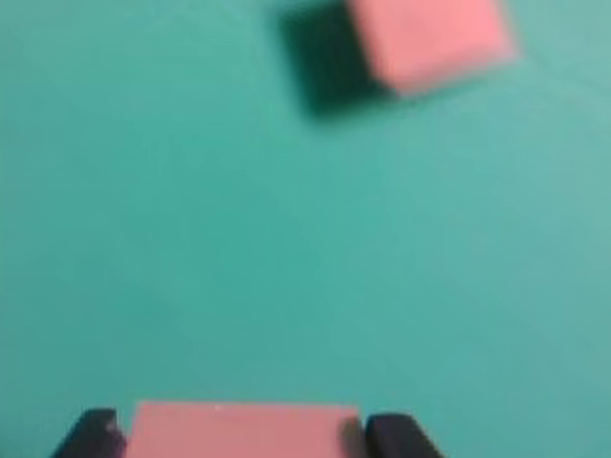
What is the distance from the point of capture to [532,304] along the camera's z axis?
25.2cm

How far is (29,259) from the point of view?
10.08 inches

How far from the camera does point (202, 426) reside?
4.40 inches

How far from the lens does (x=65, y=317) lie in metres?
0.257

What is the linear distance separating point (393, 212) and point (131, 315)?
78 millimetres

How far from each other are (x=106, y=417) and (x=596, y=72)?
0.592ft

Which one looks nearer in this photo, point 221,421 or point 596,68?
point 221,421

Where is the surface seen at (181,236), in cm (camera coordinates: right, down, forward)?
(-3.4, 0.2, 25.4)

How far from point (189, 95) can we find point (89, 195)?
39mm

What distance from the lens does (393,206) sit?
251 millimetres

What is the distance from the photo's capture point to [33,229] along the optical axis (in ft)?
0.838

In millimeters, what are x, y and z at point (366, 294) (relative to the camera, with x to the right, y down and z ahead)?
(17, 18, 253)

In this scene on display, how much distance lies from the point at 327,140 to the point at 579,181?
0.067m

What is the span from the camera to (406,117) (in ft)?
0.817

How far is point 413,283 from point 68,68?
0.112 m

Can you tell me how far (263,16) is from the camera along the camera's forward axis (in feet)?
0.815

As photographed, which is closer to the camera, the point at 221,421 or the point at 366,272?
the point at 221,421

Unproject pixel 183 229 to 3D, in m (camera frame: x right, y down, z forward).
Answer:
(-0.034, 0.000, 0.254)

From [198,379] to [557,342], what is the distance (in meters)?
0.097

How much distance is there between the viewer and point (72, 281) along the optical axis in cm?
25.6
